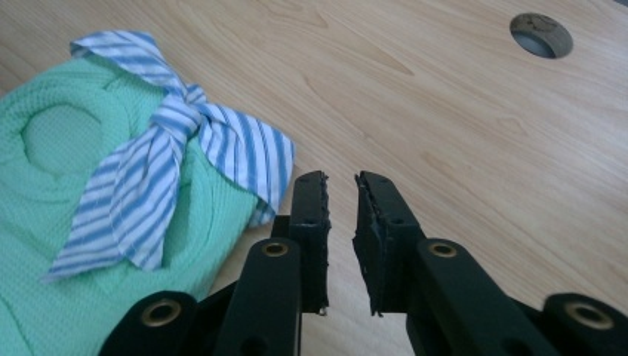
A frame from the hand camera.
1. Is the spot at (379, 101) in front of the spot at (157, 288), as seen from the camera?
Nope
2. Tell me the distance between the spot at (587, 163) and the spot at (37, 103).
32.7 cm
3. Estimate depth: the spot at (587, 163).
20.2 cm
